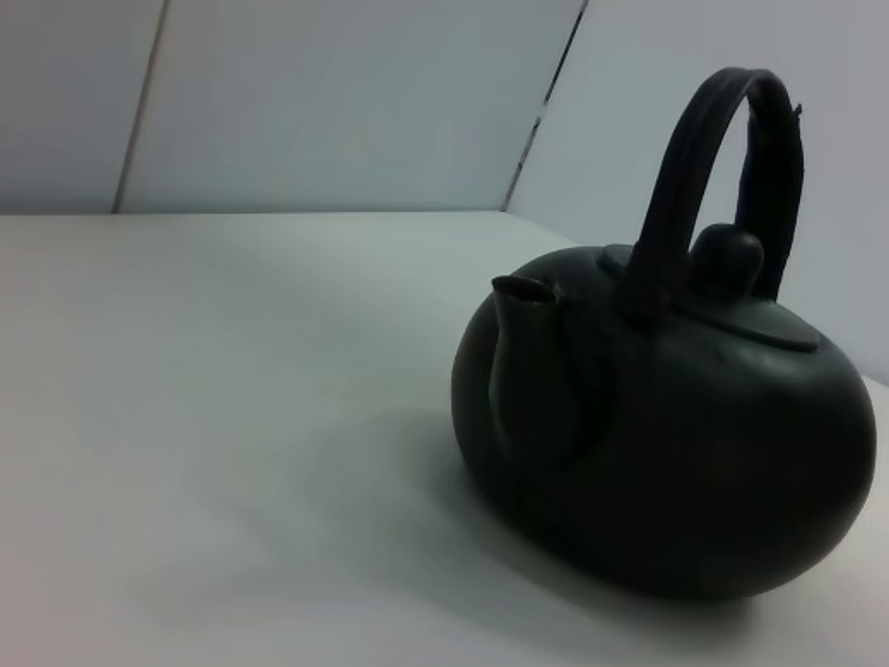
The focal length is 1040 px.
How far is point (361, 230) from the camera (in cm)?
62.7
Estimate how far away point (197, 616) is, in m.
0.249
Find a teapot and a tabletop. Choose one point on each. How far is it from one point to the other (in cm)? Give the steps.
Teapot: pixel (669, 435), depth ≈ 28.9 cm
Tabletop: pixel (79, 507), depth ≈ 27.4 cm
Difference in the image plane ≈ 16.0 cm
Depth difference = 28.9 − 27.4 = 1.5 cm
Total distance = √(difference in the image plane² + depth difference²) = √(16.0² + 1.5²) = 16.1 cm
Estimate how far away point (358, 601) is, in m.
0.275
